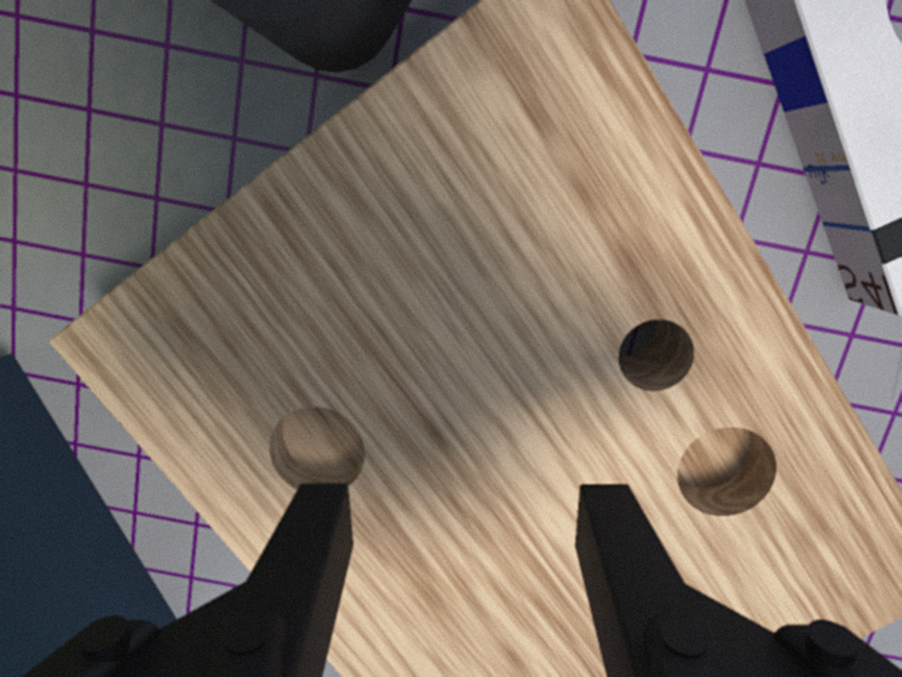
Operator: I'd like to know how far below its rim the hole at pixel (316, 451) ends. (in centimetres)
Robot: 1 cm
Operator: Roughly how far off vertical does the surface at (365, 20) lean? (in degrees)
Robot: 0 degrees
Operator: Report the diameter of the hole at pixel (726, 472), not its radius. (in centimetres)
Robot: 2 cm
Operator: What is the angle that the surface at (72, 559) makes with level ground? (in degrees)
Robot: 90 degrees
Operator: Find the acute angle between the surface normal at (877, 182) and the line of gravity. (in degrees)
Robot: 0 degrees
